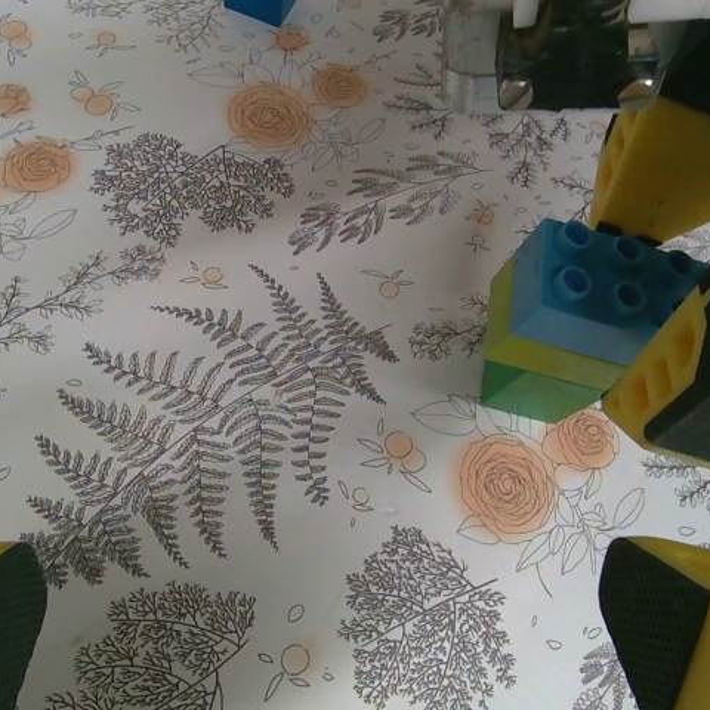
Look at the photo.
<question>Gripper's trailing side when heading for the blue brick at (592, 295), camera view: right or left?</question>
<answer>left</answer>
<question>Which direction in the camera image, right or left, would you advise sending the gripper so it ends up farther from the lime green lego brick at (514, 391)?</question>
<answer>left</answer>
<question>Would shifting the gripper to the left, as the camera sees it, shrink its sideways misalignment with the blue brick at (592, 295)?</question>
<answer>no</answer>
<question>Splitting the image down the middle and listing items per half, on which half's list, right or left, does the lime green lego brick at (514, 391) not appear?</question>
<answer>left</answer>
